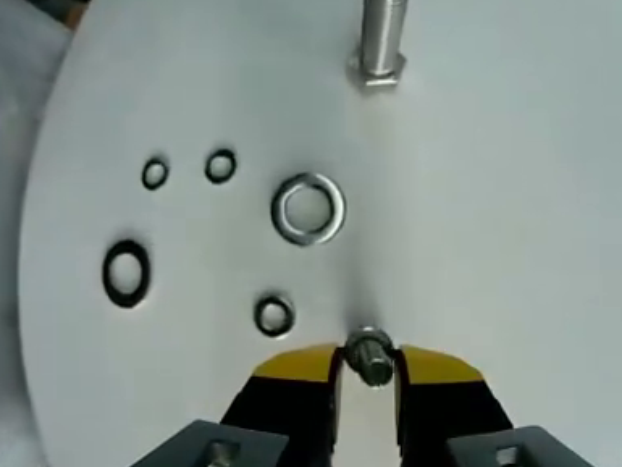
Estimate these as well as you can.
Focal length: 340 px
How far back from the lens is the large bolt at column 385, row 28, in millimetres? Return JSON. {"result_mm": 141}
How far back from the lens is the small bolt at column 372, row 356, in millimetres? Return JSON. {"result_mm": 114}
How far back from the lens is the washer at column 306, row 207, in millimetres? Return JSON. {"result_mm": 160}
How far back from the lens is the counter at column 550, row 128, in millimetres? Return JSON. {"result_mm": 177}
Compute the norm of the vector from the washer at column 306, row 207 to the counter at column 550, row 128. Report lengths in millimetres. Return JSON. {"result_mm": 148}
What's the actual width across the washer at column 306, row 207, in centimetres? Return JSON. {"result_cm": 3.4}
